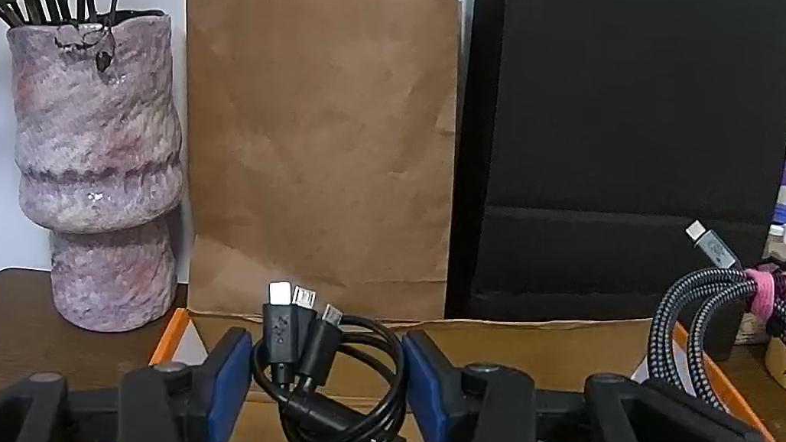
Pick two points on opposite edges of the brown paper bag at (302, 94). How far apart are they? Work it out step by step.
Real size ≈ 20.4 cm
Endpoints: (187, 89), (455, 101)
Size in pixels = √((455 − 187)² + (101 − 89)²) = 268 px
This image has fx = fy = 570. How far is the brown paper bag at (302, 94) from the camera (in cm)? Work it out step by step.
Depth = focal length × real size ÷ size in pixels = 570 × 20.4 ÷ 268 = 43.4 cm
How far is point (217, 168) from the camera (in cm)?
44.1
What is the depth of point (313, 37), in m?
0.398
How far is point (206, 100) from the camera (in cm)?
43.0
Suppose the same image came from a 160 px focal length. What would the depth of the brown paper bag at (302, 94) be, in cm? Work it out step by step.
Depth = focal length × real size ÷ size in pixels = 160 × 20.4 ÷ 268 = 12.2 cm
